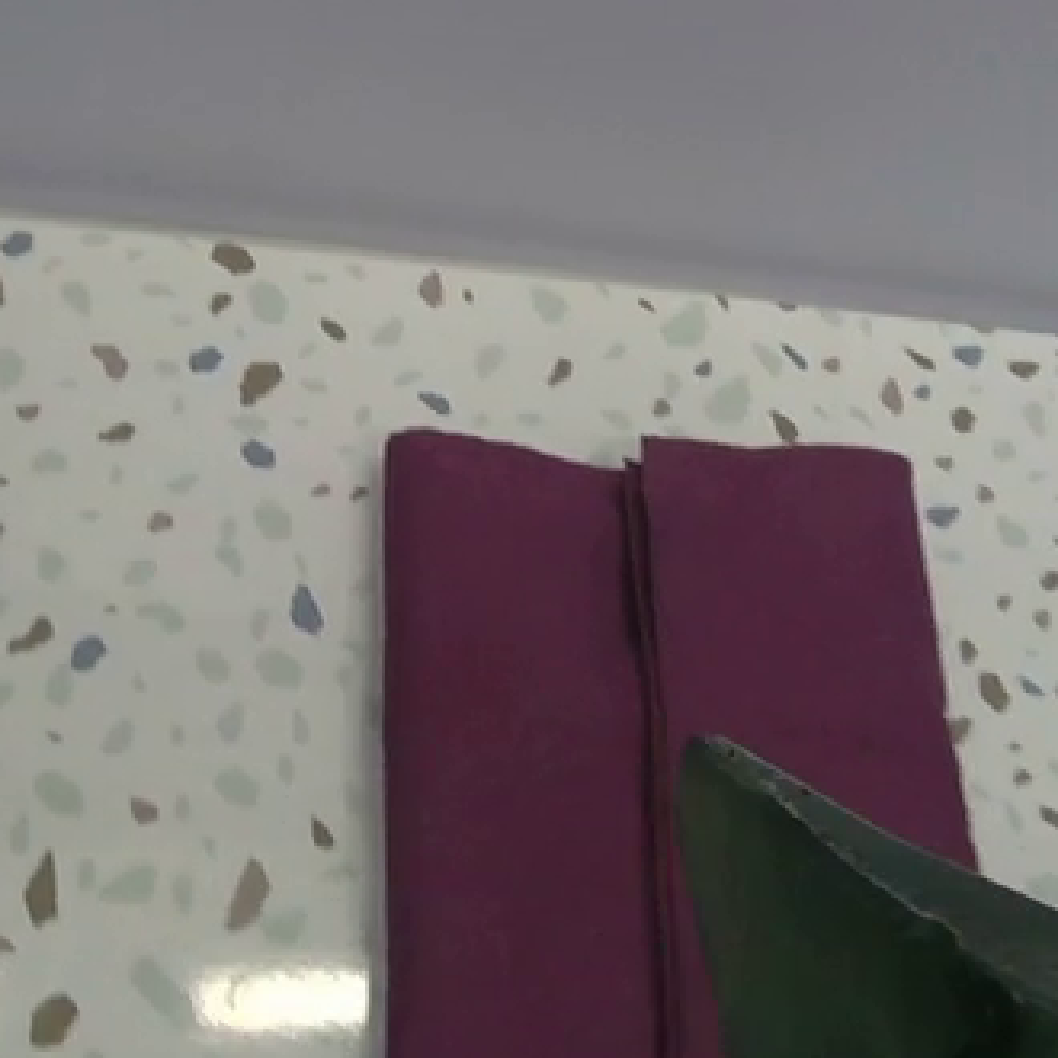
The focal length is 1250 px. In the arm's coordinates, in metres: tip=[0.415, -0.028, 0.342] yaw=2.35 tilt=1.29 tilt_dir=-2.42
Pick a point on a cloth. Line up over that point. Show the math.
Cloth: pixel (591, 620)
Spot straight below the gripper: (146, 1014)
Gap right in the picture ≈ 0.167 m
Gap up in the picture ≈ 0.153 m
Picture right, in the arm's axes = (cos(yaw), sin(yaw)) = (cos(2.35), sin(2.35)) = (-0.703, 0.711)
Picture up, in the arm's axes = (-sin(yaw), cos(yaw)) = (-0.711, -0.703)
Move = gap right × picture right + gap up × picture up = 0.167 × (-0.703, 0.711) + 0.153 × (-0.711, -0.703) = (-0.226, 0.011) m
Target = tip + move = (0.415, -0.028) + (-0.226, 0.011) = (0.189, -0.017) m
Length of the move = √((-0.226)² + 0.011²) = 0.226 m
Lined up to begin with (within 0.02 m)? 0.226 ≥ 0.02, so no
